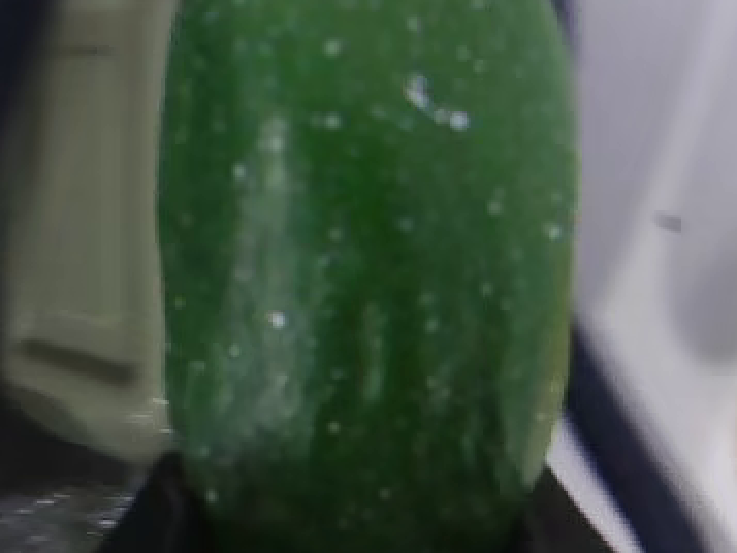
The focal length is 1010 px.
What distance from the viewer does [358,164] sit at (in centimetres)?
8.4

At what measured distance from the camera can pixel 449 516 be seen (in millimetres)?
94

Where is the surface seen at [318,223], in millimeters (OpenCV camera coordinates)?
(-4, -4, 85)

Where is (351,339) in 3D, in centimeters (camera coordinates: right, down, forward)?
(-0.1, 0.5, 8.6)

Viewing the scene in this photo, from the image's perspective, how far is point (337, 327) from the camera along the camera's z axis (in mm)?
86

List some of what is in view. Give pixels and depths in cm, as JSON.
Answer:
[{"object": "cucumber", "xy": [368, 219], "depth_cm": 8.5}]

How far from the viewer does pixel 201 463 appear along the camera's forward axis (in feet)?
0.31

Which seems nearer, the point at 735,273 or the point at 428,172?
the point at 428,172

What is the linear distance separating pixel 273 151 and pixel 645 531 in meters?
0.19

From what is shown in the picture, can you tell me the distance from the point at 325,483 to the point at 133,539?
19mm

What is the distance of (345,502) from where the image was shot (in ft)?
0.29

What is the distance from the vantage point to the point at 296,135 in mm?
85

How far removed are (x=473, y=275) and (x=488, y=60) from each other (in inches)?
0.72

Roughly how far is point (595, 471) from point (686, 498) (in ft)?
0.08

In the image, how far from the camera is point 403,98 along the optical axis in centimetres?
8.5

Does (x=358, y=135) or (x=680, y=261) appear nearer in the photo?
(x=358, y=135)

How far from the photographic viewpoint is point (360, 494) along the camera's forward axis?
0.295 ft
